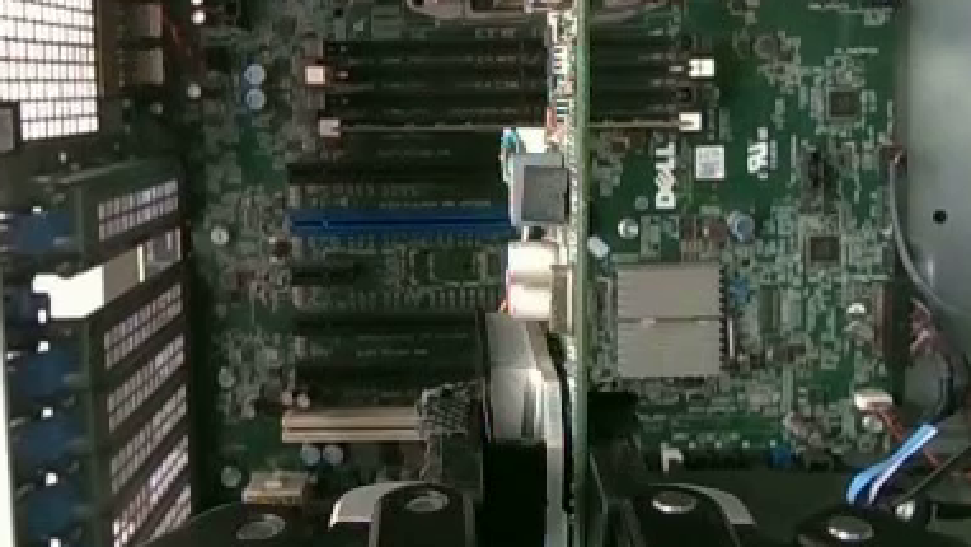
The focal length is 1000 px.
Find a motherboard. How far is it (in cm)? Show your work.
Pixel: (354, 120)
Edge pixels: (154, 106), (894, 85)
Size in the image = sqrt((894 - 154)^2 + (106 - 85)^2) = 740 px
Real size: about 29.6 cm
Depth = focal length * real size / size in the image = 1000 * 29.6 / 740 = 40.0 cm
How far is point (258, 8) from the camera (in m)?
0.40
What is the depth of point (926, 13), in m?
0.41
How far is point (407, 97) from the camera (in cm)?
39.8
